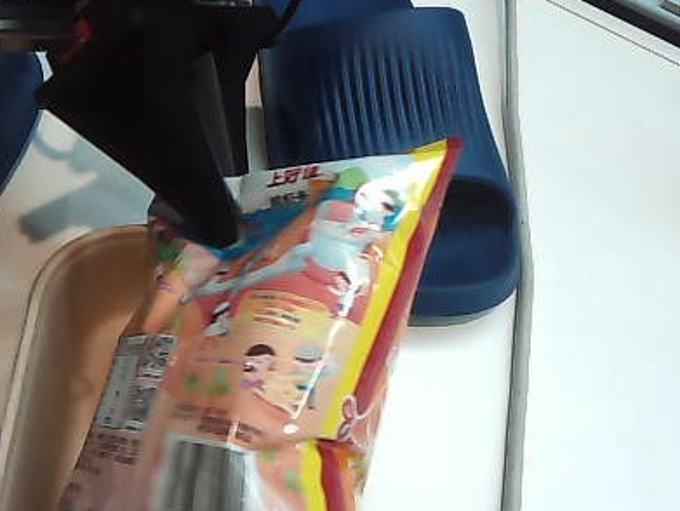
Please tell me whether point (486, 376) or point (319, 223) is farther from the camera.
point (486, 376)
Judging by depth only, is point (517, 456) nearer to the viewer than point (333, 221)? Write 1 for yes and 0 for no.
0
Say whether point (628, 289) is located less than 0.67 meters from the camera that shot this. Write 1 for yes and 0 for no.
1
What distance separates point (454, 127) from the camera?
approximately 0.386 meters
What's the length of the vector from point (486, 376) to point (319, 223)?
approximately 0.165 meters
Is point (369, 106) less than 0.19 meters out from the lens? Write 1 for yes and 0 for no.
0
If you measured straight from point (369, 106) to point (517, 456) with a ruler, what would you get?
approximately 0.172 meters
